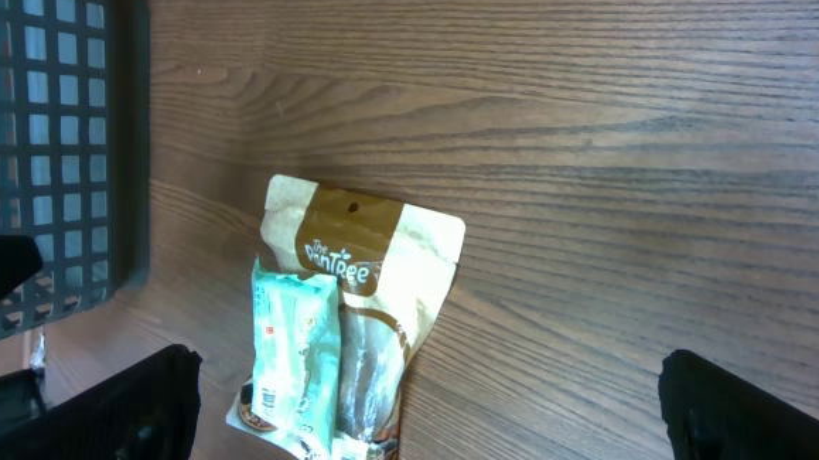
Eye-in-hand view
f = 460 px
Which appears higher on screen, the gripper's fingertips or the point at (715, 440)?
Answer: The gripper's fingertips
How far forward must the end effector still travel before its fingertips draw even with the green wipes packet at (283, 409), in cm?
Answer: 15.8cm
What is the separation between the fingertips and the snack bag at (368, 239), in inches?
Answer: 8.1in
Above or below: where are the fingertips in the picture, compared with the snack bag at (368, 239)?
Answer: Below
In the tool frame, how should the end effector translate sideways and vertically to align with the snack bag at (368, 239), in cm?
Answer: 4.9cm to the left; 7.3cm down
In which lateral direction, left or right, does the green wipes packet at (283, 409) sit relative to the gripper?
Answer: Left
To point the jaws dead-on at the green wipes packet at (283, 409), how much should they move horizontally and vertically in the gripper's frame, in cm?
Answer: 11.2cm to the left; 19.3cm down
